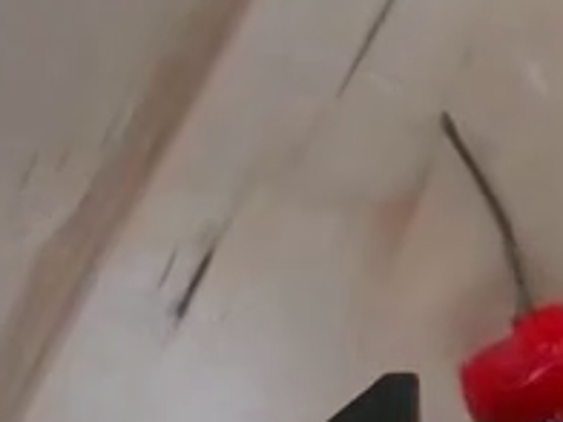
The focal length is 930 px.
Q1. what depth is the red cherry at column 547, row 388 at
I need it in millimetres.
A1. It's roughly 118 mm from the lens.

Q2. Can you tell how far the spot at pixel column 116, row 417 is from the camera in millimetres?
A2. 140 mm.

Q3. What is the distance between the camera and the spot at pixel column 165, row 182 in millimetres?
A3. It's about 130 mm away.

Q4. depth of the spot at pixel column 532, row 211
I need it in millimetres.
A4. Looks like 129 mm.

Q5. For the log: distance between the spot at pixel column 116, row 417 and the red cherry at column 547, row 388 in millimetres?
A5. Just about 62 mm.

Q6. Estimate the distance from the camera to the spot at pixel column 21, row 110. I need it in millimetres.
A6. Approximately 129 mm.

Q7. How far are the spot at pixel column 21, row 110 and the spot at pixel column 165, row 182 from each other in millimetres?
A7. Looks like 20 mm.

